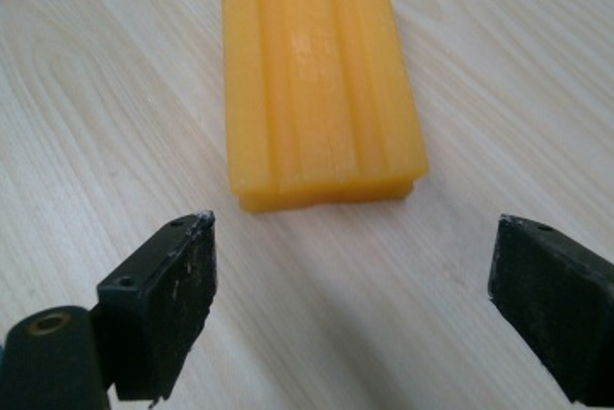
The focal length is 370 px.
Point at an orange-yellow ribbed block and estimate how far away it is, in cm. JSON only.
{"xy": [326, 137], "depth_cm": 13.7}
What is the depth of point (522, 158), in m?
0.171
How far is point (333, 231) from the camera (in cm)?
15.6
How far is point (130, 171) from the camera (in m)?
0.161
